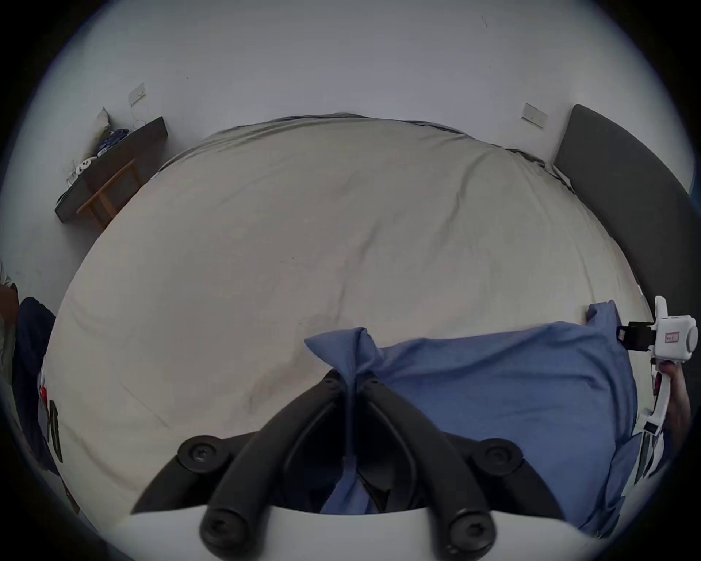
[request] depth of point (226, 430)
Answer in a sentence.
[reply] Measured from the camera, point (226, 430) is 5.2 in away.
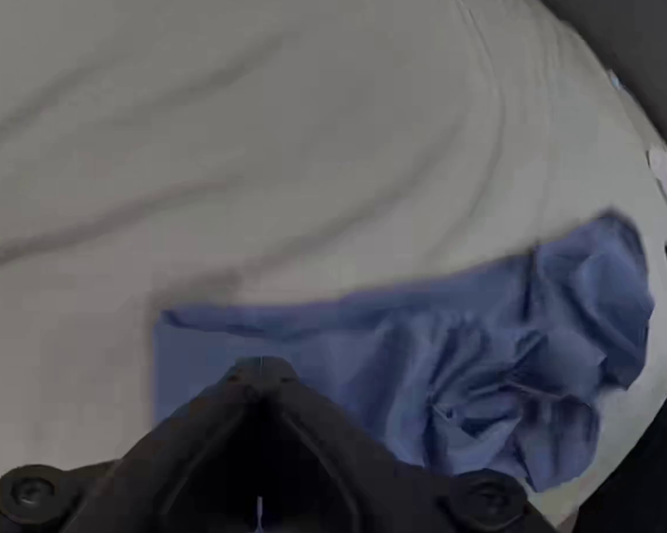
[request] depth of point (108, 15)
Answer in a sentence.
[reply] Measured from the camera, point (108, 15) is 9.6 in away.
